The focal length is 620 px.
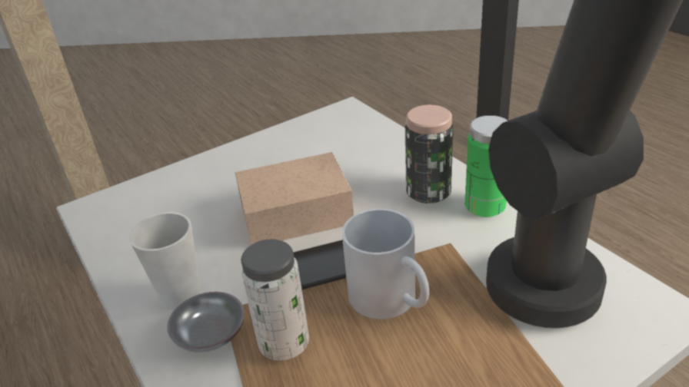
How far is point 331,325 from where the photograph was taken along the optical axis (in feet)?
2.442

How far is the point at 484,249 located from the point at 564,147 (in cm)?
27.4

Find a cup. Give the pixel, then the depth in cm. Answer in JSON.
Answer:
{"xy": [169, 261], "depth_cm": 73.2}

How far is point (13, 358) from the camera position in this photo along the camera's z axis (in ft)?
6.036

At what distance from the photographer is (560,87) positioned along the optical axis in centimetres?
56.8

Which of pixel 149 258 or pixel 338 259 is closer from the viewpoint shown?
pixel 149 258

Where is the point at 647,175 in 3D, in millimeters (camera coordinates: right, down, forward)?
(1153, -69, 2348)

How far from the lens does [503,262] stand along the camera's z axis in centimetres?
76.1

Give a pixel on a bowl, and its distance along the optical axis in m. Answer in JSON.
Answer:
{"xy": [206, 322], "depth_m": 0.760}

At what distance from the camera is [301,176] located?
0.907 metres

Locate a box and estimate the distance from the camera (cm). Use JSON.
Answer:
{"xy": [294, 198], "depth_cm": 86.3}

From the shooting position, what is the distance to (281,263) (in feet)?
2.079

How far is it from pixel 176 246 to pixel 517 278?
0.406 m

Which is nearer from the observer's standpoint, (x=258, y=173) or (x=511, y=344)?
(x=511, y=344)

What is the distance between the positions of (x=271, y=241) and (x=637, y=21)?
15.89 inches

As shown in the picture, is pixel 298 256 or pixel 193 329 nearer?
pixel 193 329

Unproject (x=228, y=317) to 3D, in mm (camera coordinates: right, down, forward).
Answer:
(-144, 154, 762)

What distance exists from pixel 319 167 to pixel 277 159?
0.166 metres

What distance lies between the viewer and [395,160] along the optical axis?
1.036 metres

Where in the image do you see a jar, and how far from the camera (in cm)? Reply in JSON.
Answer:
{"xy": [275, 299], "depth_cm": 64.4}

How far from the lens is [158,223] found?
2.552 feet
